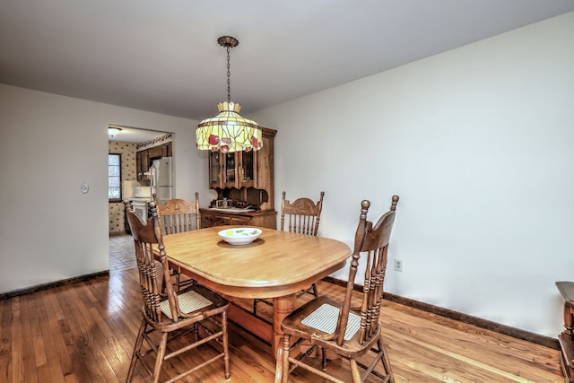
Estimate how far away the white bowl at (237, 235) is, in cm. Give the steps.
Endpoints: (218, 233), (261, 233)
True size ≈ 32.6 cm
Size in the image = 261 - 218 = 43 px
Focal length ≈ 260 px
Depth = focal length · true size / size in the image = 260 · 32.6 / 43 = 197.1 cm
